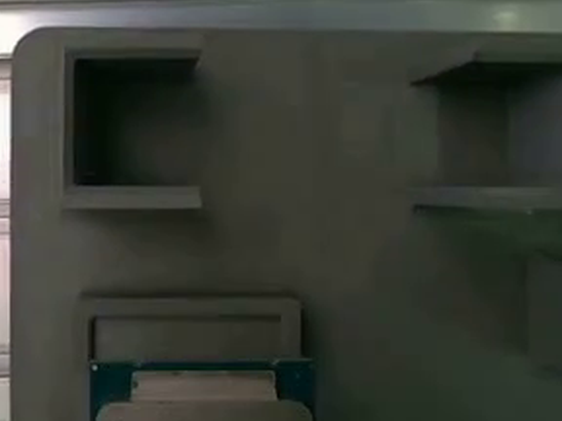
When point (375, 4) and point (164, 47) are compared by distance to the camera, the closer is point (164, 47).
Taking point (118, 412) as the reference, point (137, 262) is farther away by 5.3 cm.
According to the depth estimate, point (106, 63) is 17.2 cm from the camera.
